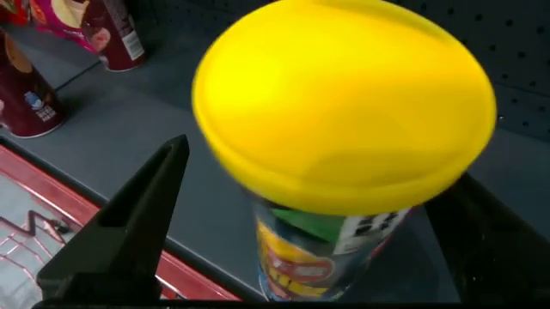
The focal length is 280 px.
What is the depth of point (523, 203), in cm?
26.8
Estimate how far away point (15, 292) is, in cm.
106.5
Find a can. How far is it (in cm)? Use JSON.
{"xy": [107, 21], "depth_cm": 33.6}
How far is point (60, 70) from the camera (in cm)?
39.3
